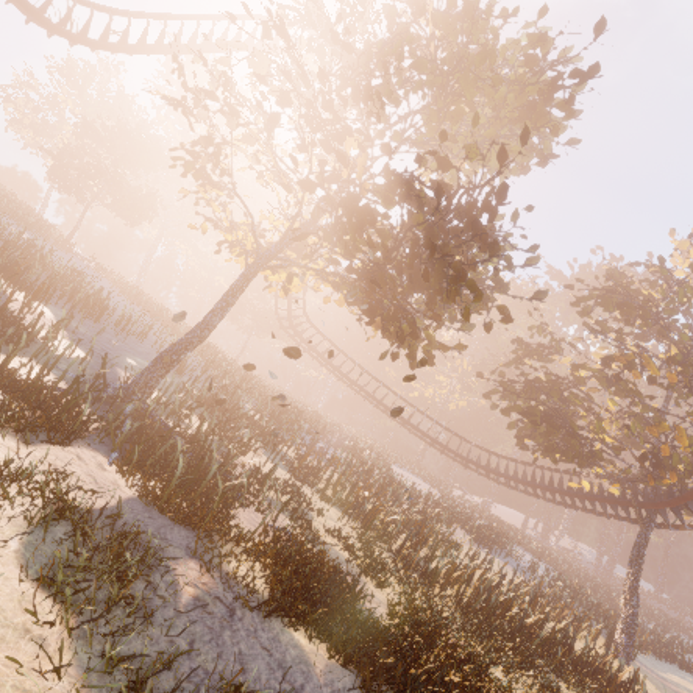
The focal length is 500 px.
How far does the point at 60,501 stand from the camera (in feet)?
22.7

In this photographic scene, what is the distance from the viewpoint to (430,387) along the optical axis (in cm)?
6654

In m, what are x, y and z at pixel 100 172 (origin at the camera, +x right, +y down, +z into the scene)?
(-18.95, -13.39, 36.91)

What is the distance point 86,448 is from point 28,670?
564 cm

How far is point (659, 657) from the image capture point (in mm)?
31676

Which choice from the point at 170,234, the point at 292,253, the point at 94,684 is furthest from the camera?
the point at 170,234

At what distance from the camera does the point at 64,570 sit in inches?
220

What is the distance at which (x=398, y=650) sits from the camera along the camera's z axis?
8883 mm

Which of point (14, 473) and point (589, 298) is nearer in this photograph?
point (14, 473)

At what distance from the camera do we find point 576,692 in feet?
49.2

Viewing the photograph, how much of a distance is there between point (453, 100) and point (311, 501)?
1254cm

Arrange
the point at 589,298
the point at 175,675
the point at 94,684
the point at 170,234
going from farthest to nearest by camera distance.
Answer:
the point at 170,234 > the point at 589,298 > the point at 175,675 > the point at 94,684

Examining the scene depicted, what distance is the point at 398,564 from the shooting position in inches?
638

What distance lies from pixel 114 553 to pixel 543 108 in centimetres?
1481

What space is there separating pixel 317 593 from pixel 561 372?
2549 inches

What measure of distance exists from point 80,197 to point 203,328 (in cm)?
3556

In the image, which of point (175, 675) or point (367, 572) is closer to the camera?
point (175, 675)

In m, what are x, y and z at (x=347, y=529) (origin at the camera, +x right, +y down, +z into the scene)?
(-0.04, 5.94, 16.36)

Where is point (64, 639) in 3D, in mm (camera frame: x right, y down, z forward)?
(-2712, 2798, 4648)

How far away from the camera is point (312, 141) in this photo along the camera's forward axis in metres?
11.2

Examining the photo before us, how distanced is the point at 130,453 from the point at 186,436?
4.94 metres

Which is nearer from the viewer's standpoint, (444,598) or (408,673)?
(408,673)

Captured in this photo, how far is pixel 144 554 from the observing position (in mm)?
6696
